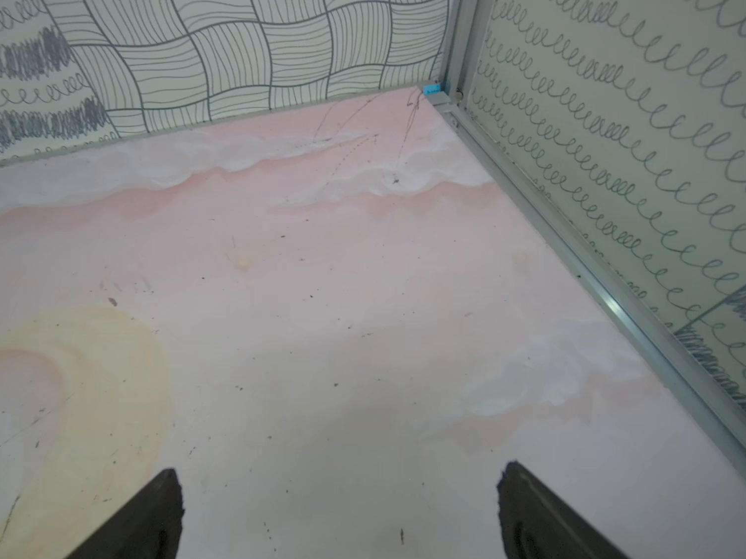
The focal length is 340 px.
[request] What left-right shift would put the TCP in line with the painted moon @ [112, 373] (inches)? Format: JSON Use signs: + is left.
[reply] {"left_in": 5.4}
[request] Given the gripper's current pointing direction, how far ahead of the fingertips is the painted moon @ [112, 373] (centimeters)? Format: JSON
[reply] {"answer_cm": 9.6}
